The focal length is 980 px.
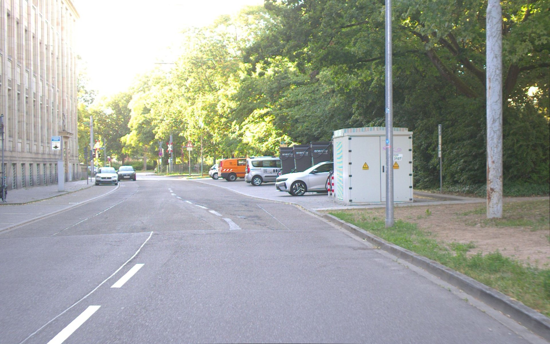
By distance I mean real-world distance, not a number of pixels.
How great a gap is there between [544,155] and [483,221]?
12.8 metres

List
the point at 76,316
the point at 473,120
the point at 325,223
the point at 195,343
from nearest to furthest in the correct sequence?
the point at 195,343 → the point at 76,316 → the point at 325,223 → the point at 473,120

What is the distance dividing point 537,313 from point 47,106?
2363 inches

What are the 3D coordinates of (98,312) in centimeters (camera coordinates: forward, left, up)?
(995, 177, -144)

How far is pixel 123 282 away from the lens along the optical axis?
486 inches

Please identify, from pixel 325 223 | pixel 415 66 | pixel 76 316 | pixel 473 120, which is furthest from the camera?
pixel 415 66

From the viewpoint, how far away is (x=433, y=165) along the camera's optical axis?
1636 inches

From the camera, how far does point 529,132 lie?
33.0 m

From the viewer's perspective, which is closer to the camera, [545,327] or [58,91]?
[545,327]

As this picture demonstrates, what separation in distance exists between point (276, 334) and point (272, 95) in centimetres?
6638

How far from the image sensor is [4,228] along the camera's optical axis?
23401mm

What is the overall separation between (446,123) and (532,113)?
5.29m

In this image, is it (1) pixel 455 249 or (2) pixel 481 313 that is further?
(1) pixel 455 249

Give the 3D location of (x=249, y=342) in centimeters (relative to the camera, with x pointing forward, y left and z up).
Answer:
(817, 19, -144)

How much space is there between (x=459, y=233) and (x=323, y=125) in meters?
42.4

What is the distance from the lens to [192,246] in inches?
689

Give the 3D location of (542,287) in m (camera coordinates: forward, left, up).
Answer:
(10.63, -2.91, -1.27)

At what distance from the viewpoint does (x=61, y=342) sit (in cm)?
818

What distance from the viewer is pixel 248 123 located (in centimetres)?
7850

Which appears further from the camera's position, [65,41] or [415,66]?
[65,41]

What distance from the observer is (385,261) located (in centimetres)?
1500

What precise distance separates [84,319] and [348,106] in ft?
154

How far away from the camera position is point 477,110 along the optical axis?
35413mm
